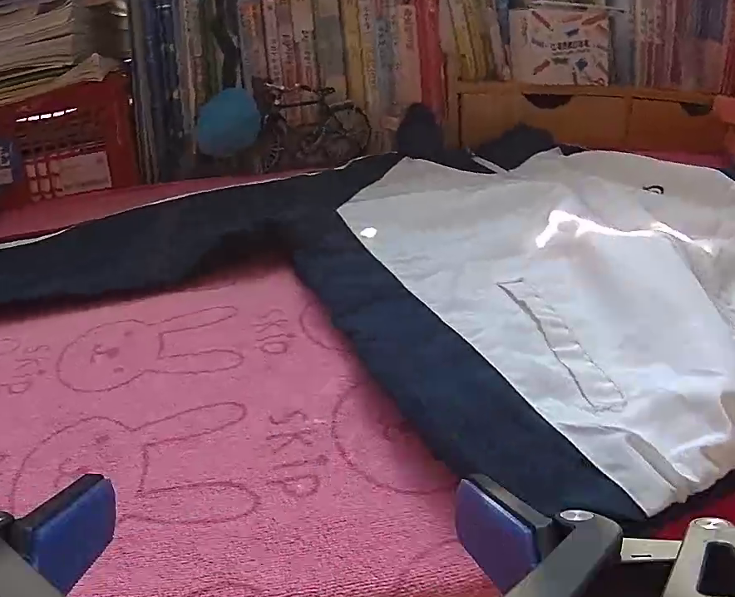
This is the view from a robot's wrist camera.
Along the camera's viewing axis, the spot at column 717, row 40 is 75 cm out.
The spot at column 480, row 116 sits 71 cm from the camera.
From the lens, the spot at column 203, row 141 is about 63 cm away.
